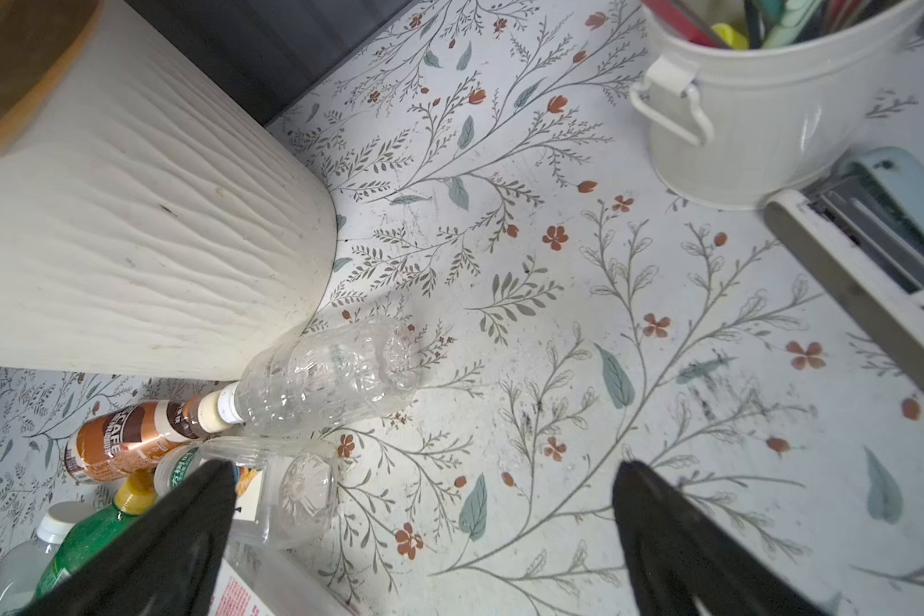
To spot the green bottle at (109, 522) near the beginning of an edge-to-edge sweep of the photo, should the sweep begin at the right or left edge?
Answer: left
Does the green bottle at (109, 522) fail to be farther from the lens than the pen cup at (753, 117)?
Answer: no
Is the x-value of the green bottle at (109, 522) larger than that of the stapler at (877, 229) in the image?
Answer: no
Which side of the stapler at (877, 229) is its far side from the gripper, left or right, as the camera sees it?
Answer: right
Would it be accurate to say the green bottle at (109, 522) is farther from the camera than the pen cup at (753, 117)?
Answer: yes
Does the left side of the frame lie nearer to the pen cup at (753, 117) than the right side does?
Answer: no
